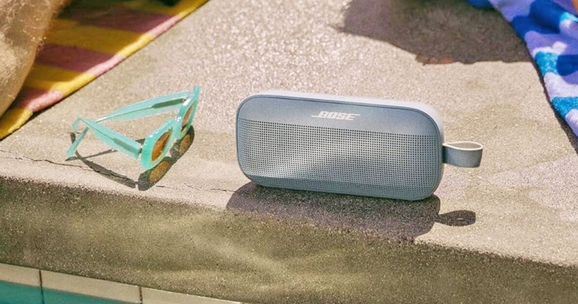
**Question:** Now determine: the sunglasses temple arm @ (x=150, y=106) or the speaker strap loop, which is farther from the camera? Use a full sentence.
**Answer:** Of the sunglasses temple arm @ (x=150, y=106) and the speaker strap loop, the camera is farther from the sunglasses temple arm.

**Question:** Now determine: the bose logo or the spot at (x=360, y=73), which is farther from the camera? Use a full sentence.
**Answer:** Of the bose logo and the spot at (x=360, y=73), the camera is farther from the spot at (x=360, y=73).

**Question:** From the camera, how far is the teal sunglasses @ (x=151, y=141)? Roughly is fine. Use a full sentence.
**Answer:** Looking through the camera, the teal sunglasses @ (x=151, y=141) are about 121 centimeters away.

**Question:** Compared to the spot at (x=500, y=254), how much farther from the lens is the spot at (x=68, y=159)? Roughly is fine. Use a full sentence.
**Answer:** Seen from the camera, the spot at (x=68, y=159) lies further off than the spot at (x=500, y=254) by about 18 centimeters.

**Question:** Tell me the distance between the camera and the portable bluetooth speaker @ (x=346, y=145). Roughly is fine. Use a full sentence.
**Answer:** The portable bluetooth speaker @ (x=346, y=145) sits 112 centimeters from the camera.

